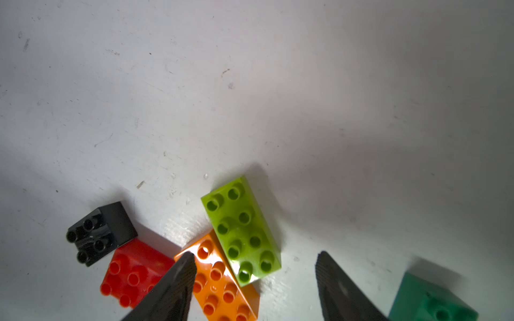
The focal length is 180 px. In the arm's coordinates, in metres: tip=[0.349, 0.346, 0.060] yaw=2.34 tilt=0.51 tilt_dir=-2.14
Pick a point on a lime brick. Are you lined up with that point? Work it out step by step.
Lime brick: pixel (240, 230)
Going straight down, the gripper lands at: (261, 241)
Offset right in the image ≈ -0.014 m
Offset up in the image ≈ 0.005 m
Image right, in the arm's axes = (cos(yaw), sin(yaw)) = (cos(2.34), sin(2.34)) = (-0.696, 0.718)
Image up, in the arm's axes = (-sin(yaw), cos(yaw)) = (-0.718, -0.696)
Move = offset right · image right + offset up · image up = -0.014 · (-0.696, 0.718) + 0.005 · (-0.718, -0.696) = (0.006, -0.014) m
Goal = tip + move = (0.349, 0.346) + (0.006, -0.014) = (0.355, 0.332) m
Distance to move = √(0.006² + (-0.014)²) = 0.015 m
Lined up (within 0.02 m)? 0.015 < 0.02, so yes
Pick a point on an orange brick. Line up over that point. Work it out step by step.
Orange brick: pixel (220, 280)
Going straight down, the gripper lands at: (261, 241)
Offset right in the image ≈ -0.027 m
Offset up in the image ≈ -0.025 m
Image right, in the arm's axes = (cos(yaw), sin(yaw)) = (cos(2.34), sin(2.34)) = (-0.696, 0.718)
Image up, in the arm's axes = (-sin(yaw), cos(yaw)) = (-0.718, -0.696)
Move = offset right · image right + offset up · image up = -0.027 · (-0.696, 0.718) + (-0.025) · (-0.718, -0.696) = (0.037, -0.002) m
Goal = tip + move = (0.349, 0.346) + (0.037, -0.002) = (0.386, 0.344) m
Distance to move = √(0.037² + (-0.002)²) = 0.037 m
Lined up to begin with (within 0.02 m)? 0.037 ≥ 0.02, so no
